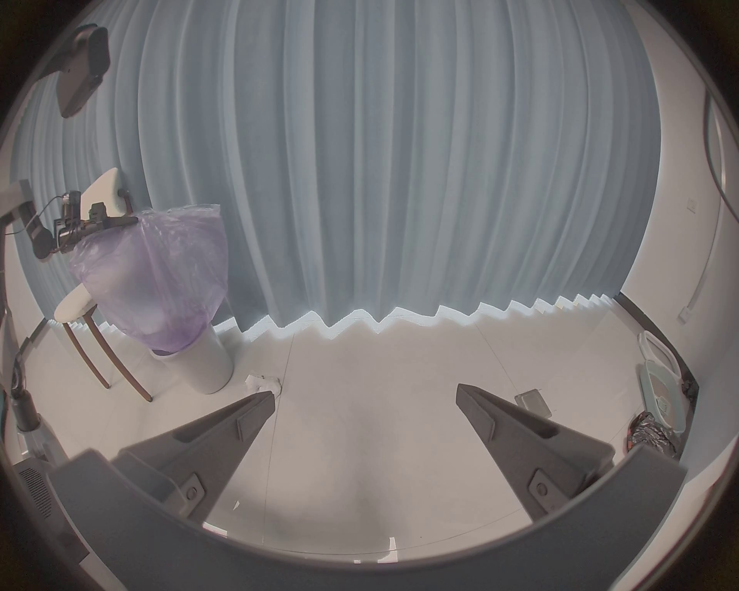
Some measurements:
d(point 350,182, point 213,368) (centimetres): 69.3
straight-line distance point 484,136 to point 398,311 (centimetres): 71.7
point 275,463 compared to point 418,186, nearer: point 275,463
which farther point 213,368 vs point 398,311: point 398,311
point 405,457 or point 350,182 in front: point 405,457
viewer distance to point 484,136 (centimetres): 42.8
Euclidean distance point 275,463 to point 405,457 (centimetres): 33.4
